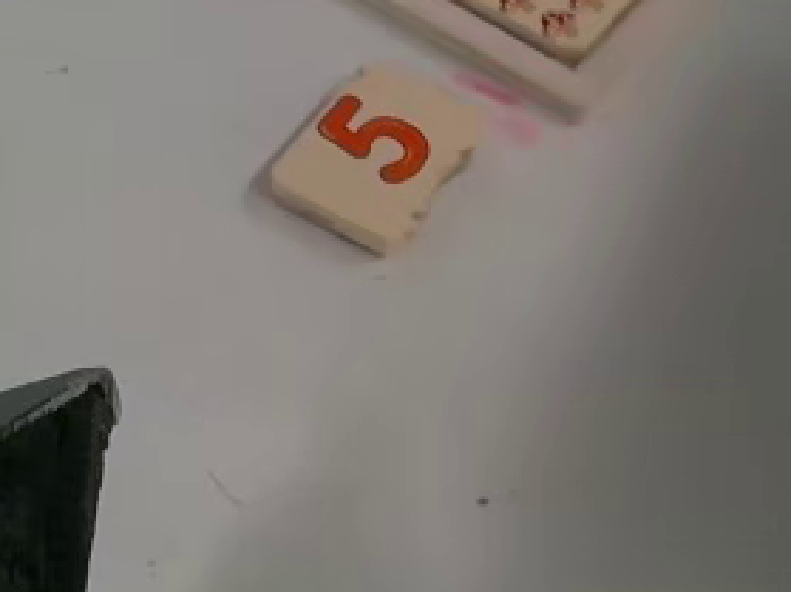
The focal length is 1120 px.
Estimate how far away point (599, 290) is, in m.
0.194
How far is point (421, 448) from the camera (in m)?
0.173
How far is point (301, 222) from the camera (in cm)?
19.6
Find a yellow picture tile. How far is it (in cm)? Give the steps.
Pixel: (364, 171)
Edge pixels: (318, 113), (434, 195)
Span in pixels = √((434 − 318)² + (195 − 113)²) = 142 px
Physical span ≈ 2.7 cm
Distance from the camera = focal length × physical span ÷ span in pixels = 1120 × 2.7 ÷ 142 = 21.3 cm
